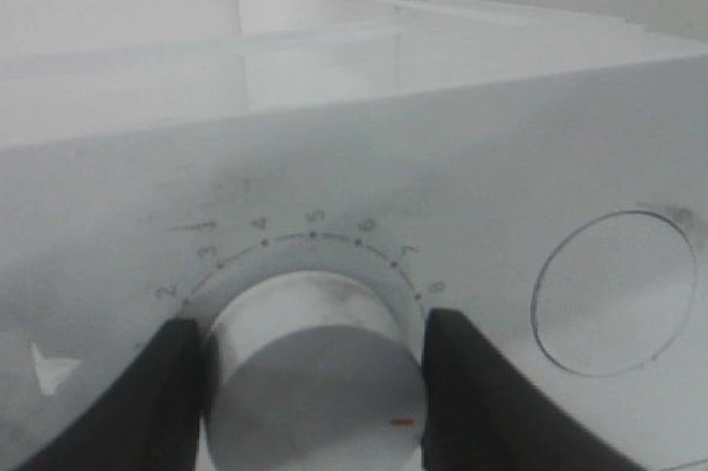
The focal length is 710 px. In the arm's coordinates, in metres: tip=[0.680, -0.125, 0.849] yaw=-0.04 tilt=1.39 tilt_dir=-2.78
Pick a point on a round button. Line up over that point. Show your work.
Round button: at (618, 294)
Where the gripper would land: (302, 374)
Error right in the image ≈ -0.008 m (as if seen from straight overhead; perspective puts the point's pixel right of the landing spot)
Error up in the image ≈ -0.003 m
Image right, in the arm's axes = (cos(yaw), sin(yaw)) = (cos(-0.04), sin(-0.04)) = (0.999, -0.040)
Image up, in the arm's axes = (-sin(yaw), cos(yaw)) = (0.040, 0.999)
Move = error right · image right + error up · image up = -0.008 · (0.999, -0.040) + (-0.003) · (0.040, 0.999) = (-0.008, -0.003) m
Target = tip + move = (0.680, -0.125) + (-0.008, -0.003) = (0.672, -0.128) m
Length of the move = √((-0.008)² + (-0.003)²) = 0.009 m
Lined up already (within 0.02 m)? 0.009 < 0.02, so yes
